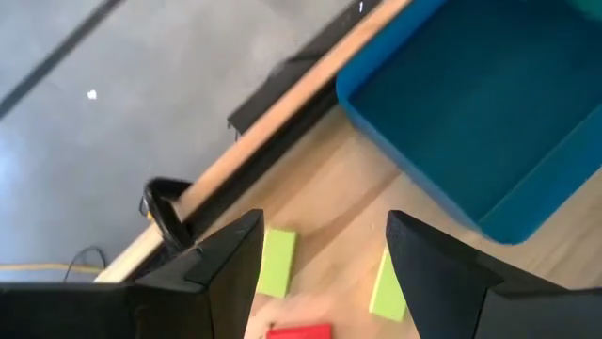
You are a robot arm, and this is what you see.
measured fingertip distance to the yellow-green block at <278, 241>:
18.6 cm.
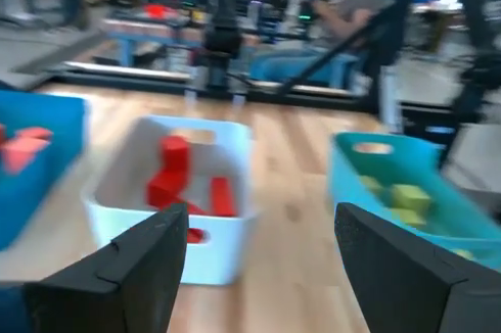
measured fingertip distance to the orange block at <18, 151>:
33.1 cm.
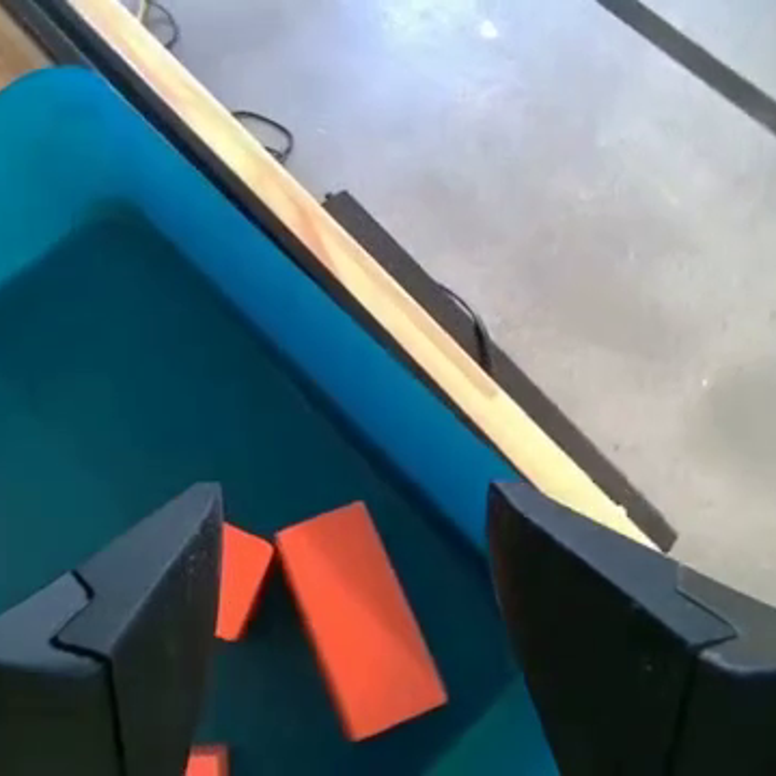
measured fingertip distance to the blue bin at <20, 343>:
19.8 cm.
